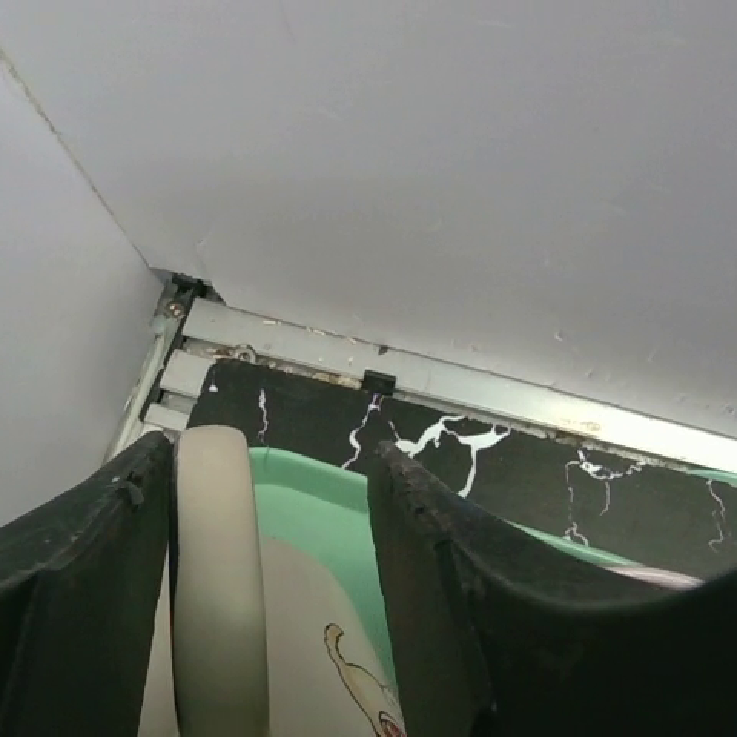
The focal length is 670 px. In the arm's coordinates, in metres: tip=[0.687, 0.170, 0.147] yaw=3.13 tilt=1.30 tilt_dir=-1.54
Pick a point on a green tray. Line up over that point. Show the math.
Green tray: pixel (312, 498)
Where the gripper would land: (321, 546)
Error right in the image ≈ -0.003 m
Error up in the image ≈ 0.019 m
Image right, in the arm's axes = (cos(yaw), sin(yaw)) = (cos(3.13), sin(3.13)) = (-1.000, 0.012)
Image up, in the arm's axes = (-sin(yaw), cos(yaw)) = (-0.012, -1.000)
Move = error right * image right + error up * image up = -0.003 * (-1.000, 0.012) + 0.019 * (-0.012, -1.000) = (0.003, -0.019) m
New position = tip + move = (0.687, 0.170) + (0.003, -0.019) = (0.690, 0.151) m
Distance to move = sqrt(0.003^2 + (-0.019)^2) = 0.019 m
Lined up before the move (within 0.02 m)? 0.019 < 0.02, so yes
